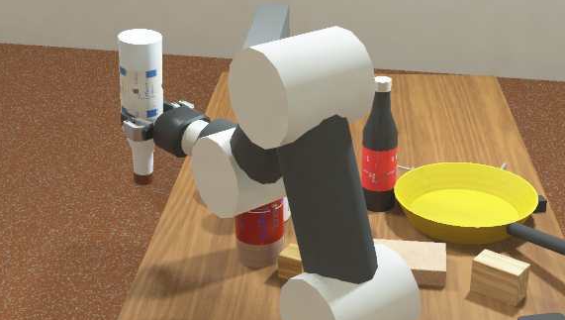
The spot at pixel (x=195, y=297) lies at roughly 4.2ft from the camera.
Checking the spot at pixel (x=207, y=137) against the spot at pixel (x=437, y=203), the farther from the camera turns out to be the spot at pixel (x=437, y=203).
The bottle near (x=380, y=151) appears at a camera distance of 4.8ft.
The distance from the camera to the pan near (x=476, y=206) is 5.0ft.
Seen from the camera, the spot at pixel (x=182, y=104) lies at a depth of 4.2ft.
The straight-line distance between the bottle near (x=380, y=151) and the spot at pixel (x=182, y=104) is 1.2ft.
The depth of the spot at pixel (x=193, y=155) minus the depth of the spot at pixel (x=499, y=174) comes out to -1.3ft.
